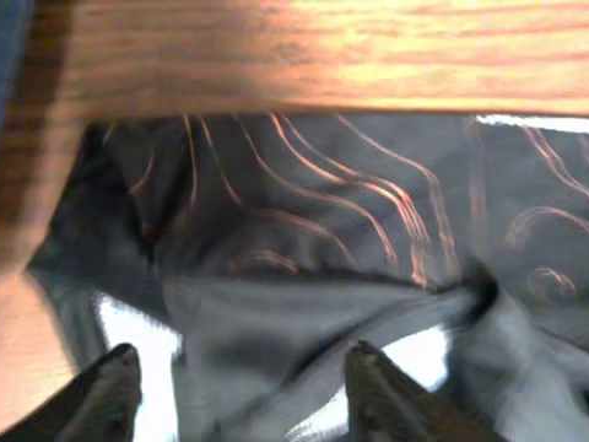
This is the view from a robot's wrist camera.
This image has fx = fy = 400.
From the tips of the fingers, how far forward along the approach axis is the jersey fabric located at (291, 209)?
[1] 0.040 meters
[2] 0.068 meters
2
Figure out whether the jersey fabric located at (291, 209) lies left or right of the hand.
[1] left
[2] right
2
